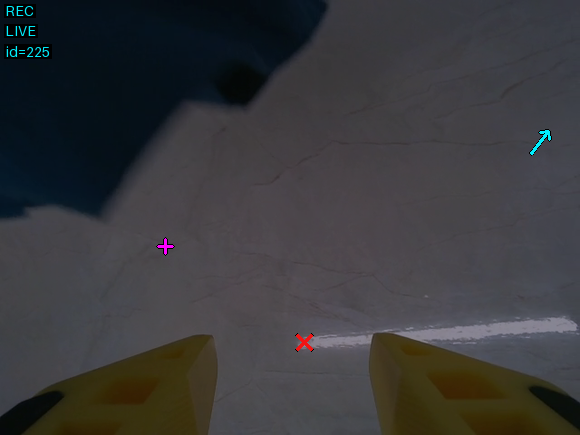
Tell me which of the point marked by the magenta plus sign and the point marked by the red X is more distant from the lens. The point marked by the magenta plus sign.
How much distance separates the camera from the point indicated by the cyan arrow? 16.9 centimetres.
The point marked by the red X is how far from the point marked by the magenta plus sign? 14.1 centimetres.
